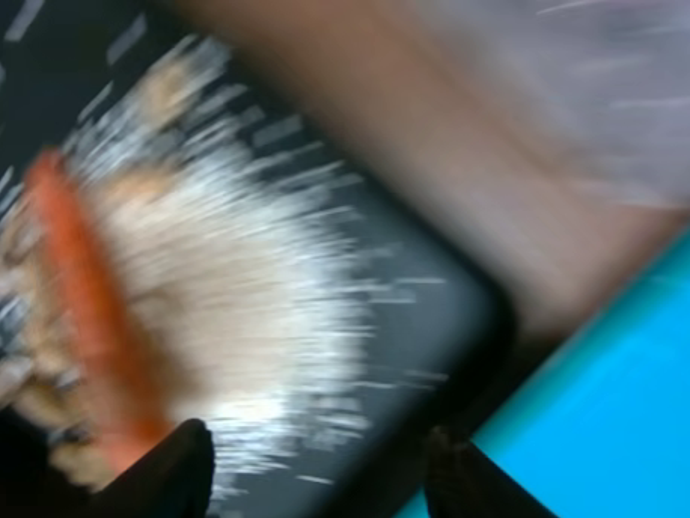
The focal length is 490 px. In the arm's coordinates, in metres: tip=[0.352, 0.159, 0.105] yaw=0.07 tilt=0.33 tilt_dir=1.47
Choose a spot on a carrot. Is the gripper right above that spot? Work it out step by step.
Carrot: at (110, 348)
Going straight down, the gripper lands at: (303, 320)
Gap right in the image: about -0.074 m
Gap up in the image: about -0.008 m
Image right, in the arm's axes = (cos(yaw), sin(yaw)) = (cos(0.07), sin(0.07)) = (0.998, 0.070)
Image up, in the arm's axes = (-sin(yaw), cos(yaw)) = (-0.070, 0.998)
Move = gap right * image right + gap up * image up = -0.074 * (0.998, 0.070) + (-0.008) * (-0.070, 0.998) = (-0.073, -0.013) m
New position = tip + move = (0.352, 0.159) + (-0.073, -0.013) = (0.279, 0.146) m
Distance to move = sqrt((-0.073)^2 + (-0.013)^2) = 0.074 m
Lined up (within 0.02 m)? 0.074 >= 0.02, so no
